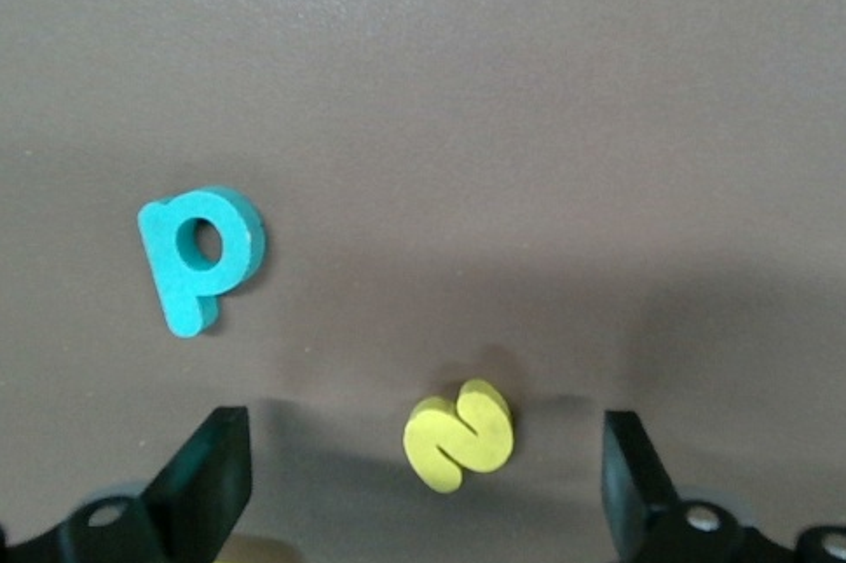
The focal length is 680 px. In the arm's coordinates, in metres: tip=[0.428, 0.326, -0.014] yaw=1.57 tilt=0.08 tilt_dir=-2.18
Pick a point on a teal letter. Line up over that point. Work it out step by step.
Teal letter: at (191, 281)
Going straight down, the gripper lands at: (432, 433)
Error right in the image ≈ -0.052 m
Error up in the image ≈ 0.040 m
Image right, in the arm's axes = (cos(yaw), sin(yaw)) = (cos(1.57), sin(1.57)) = (0.001, 1.000)
Image up, in the arm's axes = (-sin(yaw), cos(yaw)) = (-1.000, 0.001)
Move = error right × image right + error up × image up = -0.052 × (0.001, 1.000) + 0.040 × (-1.000, 0.001) = (-0.040, -0.052) m
Target = tip + move = (0.428, 0.326) + (-0.040, -0.052) = (0.388, 0.274) m
Length of the move = √((-0.040)² + (-0.052)²) = 0.066 m
Lined up to begin with (within 0.02 m)? 0.066 ≥ 0.02, so no
